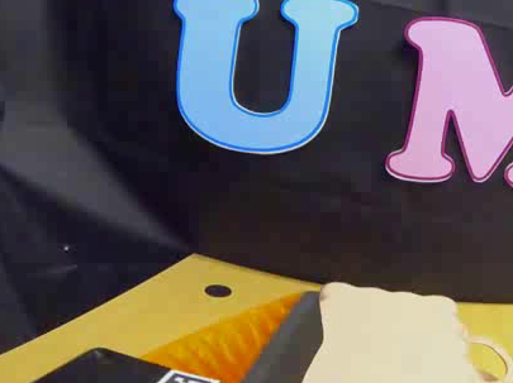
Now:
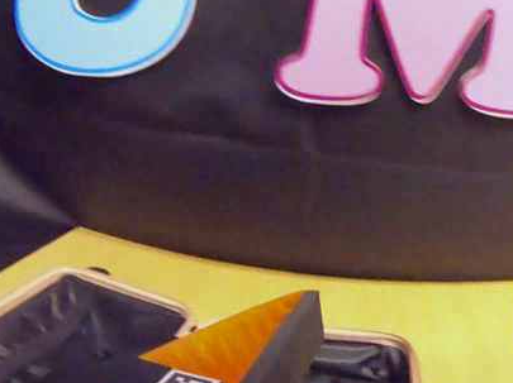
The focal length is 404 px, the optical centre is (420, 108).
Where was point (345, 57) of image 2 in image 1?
[431, 152]
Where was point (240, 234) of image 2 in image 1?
[342, 265]
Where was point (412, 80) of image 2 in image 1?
[474, 168]
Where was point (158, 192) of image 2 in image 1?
[284, 233]
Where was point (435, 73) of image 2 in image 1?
[489, 164]
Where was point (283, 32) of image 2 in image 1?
[388, 131]
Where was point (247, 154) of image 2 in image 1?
[357, 210]
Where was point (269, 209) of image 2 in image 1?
[367, 248]
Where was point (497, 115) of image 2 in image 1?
out of view
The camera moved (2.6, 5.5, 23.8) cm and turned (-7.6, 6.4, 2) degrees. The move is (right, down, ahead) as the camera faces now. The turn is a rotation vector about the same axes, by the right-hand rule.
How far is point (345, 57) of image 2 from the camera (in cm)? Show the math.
In image 1: (431, 152)
Lens distortion: too large to triangulate
Depth by eye ≈ 43.1 cm
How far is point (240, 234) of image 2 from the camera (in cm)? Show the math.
In image 1: (342, 265)
Lens distortion: too large to triangulate
Depth by eye ≈ 48.6 cm
